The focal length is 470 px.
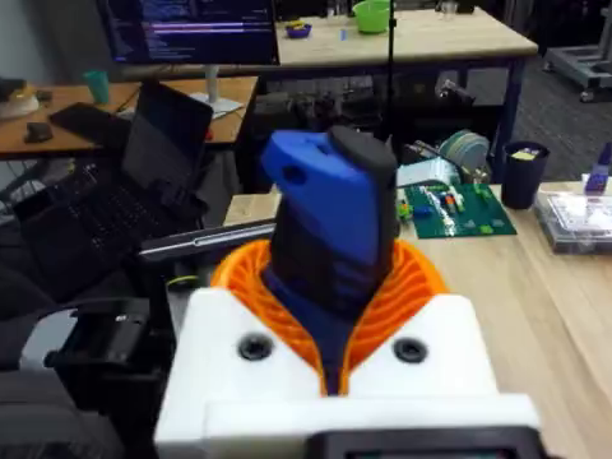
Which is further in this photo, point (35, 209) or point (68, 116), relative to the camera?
point (68, 116)

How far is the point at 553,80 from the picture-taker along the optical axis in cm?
487.0

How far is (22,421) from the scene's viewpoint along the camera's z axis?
0.408m

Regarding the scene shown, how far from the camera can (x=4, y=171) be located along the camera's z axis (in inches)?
115.59

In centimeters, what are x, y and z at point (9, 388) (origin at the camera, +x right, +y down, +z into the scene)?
(-23.1, 12.4, 37.8)

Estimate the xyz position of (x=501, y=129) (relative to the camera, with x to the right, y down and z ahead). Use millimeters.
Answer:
(1019, -522, 2417)

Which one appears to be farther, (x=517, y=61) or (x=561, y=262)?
(x=517, y=61)

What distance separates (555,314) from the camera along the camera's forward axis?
627 mm

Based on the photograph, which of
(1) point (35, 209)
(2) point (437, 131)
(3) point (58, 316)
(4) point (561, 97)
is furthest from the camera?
(4) point (561, 97)

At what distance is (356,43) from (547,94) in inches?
119.38

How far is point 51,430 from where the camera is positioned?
41.4 centimetres

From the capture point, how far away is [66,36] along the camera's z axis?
141.49 inches

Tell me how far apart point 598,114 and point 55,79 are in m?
4.510

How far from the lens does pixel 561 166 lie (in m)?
3.290

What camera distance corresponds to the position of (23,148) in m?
1.448

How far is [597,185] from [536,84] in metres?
4.624

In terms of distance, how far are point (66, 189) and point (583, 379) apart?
0.978 meters

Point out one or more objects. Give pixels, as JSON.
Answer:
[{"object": "dark-and-blue screwdriver", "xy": [332, 222]}]
